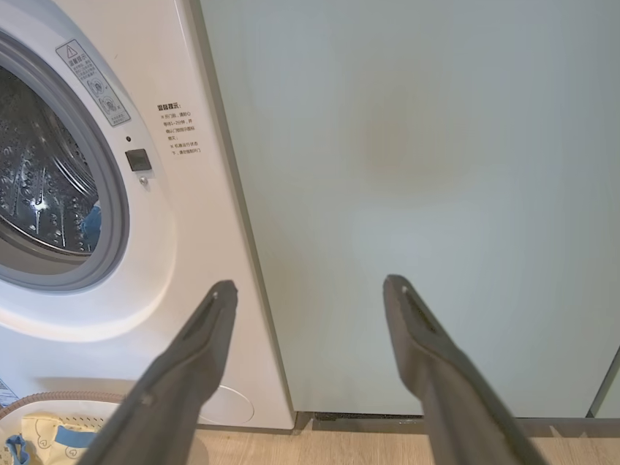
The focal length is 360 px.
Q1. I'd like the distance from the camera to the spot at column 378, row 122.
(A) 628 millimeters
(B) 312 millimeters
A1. (B) 312 millimeters

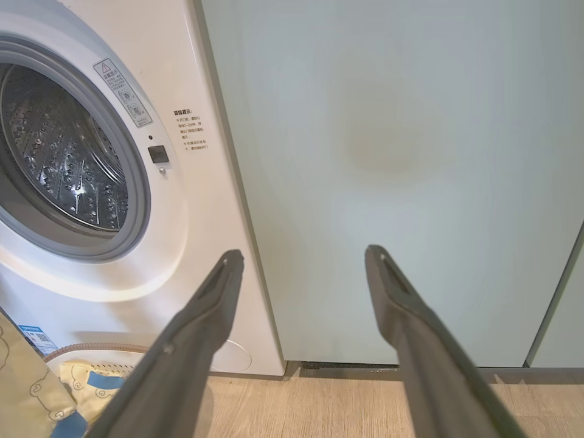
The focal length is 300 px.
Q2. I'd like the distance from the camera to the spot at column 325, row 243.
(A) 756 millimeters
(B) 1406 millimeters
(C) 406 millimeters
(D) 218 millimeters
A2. (C) 406 millimeters

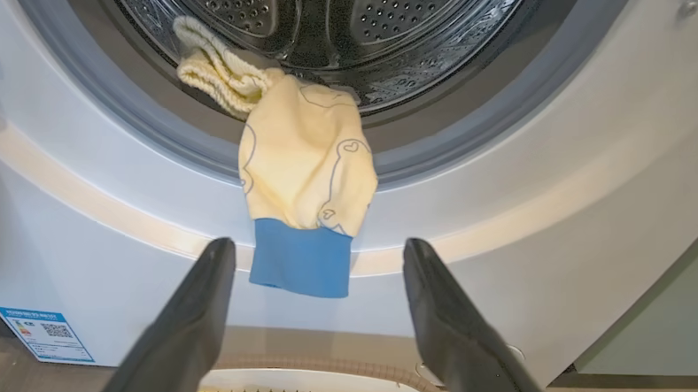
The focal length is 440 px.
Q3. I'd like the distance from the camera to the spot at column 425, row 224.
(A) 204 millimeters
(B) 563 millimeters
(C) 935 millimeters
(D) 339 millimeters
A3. (D) 339 millimeters

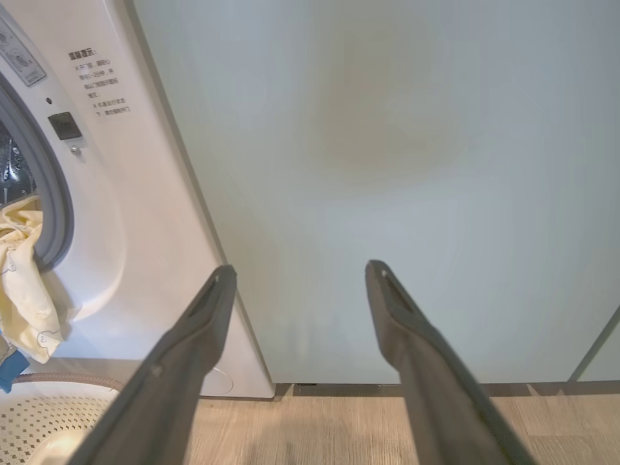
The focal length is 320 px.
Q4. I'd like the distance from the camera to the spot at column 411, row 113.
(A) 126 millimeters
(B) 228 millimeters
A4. (B) 228 millimeters

